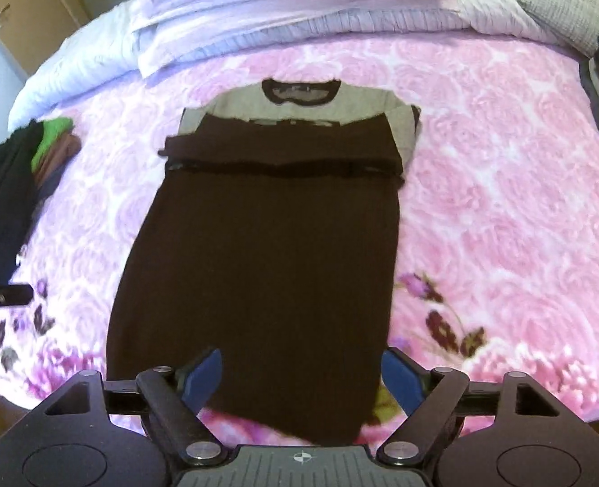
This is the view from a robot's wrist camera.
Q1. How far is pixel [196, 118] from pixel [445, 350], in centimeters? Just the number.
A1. 54.9

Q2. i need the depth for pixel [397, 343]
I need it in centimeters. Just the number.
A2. 34.3

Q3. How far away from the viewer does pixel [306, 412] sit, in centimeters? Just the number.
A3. 32.1

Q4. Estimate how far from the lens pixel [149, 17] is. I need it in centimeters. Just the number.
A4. 61.1

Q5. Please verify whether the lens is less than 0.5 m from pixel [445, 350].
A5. Yes.

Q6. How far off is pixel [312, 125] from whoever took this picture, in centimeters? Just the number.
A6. 52.6

